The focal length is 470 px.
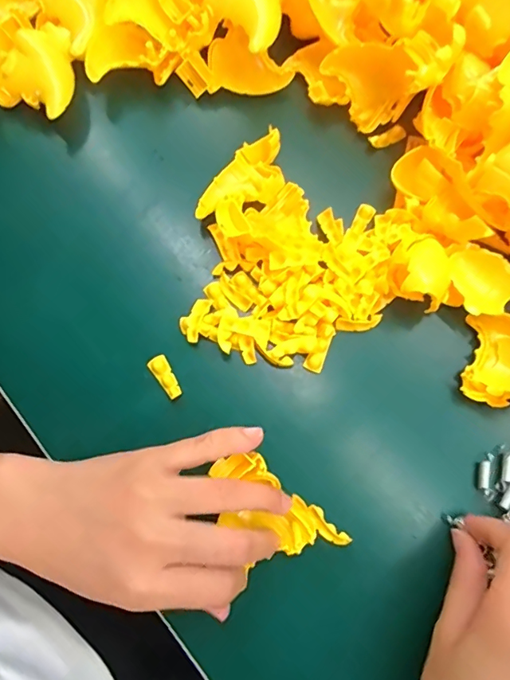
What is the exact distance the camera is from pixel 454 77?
0.996ft

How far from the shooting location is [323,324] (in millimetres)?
297

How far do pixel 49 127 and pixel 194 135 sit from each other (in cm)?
10.8

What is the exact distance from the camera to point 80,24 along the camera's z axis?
34.0cm

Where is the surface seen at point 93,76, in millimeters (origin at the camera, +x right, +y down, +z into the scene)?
(-112, -182, 328)

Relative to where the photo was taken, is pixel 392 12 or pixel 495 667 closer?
pixel 495 667

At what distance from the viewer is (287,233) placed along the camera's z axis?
1.006 ft

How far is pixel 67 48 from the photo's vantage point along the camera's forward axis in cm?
33.7

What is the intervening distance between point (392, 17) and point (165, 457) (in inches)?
11.63

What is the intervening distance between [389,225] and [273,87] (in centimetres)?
13.4

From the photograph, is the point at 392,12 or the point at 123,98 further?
the point at 123,98

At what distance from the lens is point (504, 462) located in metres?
0.278

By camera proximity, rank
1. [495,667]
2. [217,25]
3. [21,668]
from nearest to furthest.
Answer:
1. [495,667]
2. [21,668]
3. [217,25]

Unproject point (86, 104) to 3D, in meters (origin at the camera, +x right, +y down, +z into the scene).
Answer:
(-0.127, -0.178, 0.359)

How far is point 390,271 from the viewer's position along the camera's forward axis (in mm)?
287

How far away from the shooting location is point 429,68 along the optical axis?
280 millimetres

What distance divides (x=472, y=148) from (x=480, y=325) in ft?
0.390

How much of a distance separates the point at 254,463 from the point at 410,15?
285 mm

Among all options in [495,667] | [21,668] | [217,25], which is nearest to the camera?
[495,667]

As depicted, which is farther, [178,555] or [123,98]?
[123,98]

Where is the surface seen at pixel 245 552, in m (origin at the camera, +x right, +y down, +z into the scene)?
(-0.005, 0.101, 0.225)

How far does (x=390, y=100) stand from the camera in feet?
1.076

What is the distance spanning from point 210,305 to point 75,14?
0.237 m
